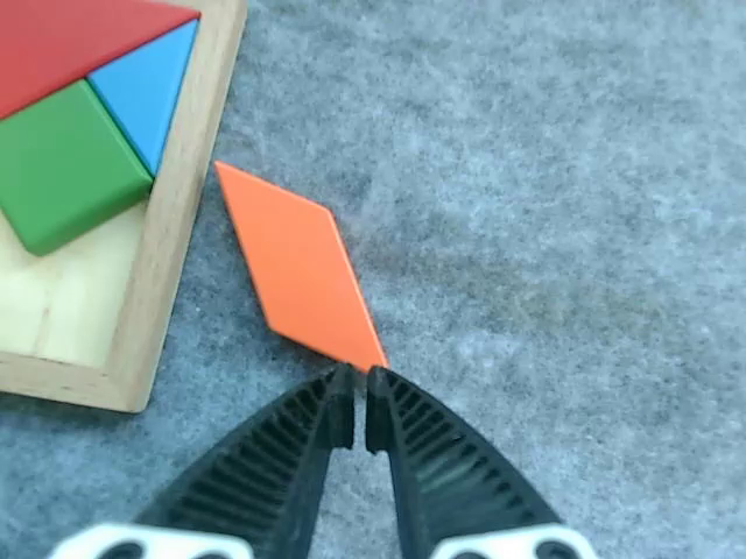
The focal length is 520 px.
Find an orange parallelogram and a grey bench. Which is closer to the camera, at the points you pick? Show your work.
Orange parallelogram: at (301, 266), depth ~ 13.5 cm
Grey bench: at (560, 175), depth ~ 15.8 cm
Comparison: 13.5 < 15.8
Closer to the camera: orange parallelogram
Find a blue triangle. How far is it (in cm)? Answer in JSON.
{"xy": [146, 87], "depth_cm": 14.4}
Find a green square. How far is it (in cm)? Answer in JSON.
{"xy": [64, 163], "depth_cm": 13.7}
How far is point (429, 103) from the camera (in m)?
0.16
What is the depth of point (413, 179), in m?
0.15
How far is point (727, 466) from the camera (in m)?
0.15
